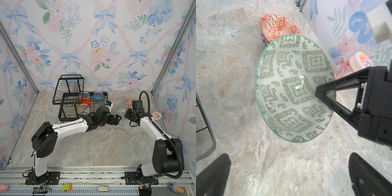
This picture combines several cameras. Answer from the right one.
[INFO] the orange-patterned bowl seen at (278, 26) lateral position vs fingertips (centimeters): left by 3
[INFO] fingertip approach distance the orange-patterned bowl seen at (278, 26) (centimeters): 32
